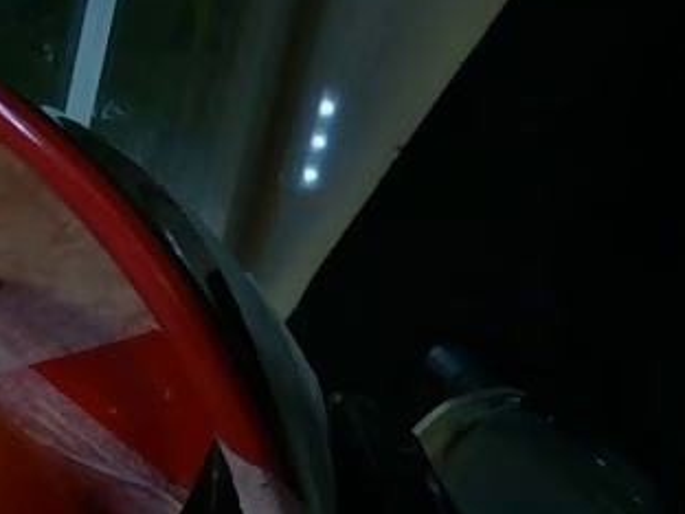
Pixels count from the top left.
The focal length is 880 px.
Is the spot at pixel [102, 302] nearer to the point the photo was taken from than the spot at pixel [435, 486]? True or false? false
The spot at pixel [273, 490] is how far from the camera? about 6.9cm
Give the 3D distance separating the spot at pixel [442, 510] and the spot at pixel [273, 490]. about 1.6cm
